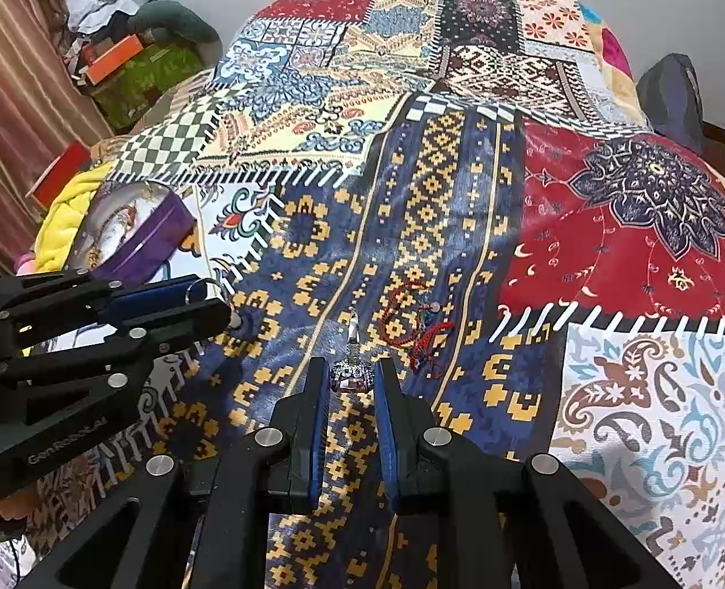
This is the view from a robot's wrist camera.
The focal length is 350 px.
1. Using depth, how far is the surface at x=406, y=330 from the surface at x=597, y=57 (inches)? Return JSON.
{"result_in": 23.5}
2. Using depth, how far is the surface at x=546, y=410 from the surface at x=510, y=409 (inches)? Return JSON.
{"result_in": 0.5}
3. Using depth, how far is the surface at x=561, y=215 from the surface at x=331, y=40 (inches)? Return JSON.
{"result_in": 22.0}
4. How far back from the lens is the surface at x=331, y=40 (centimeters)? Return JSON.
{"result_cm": 50.9}
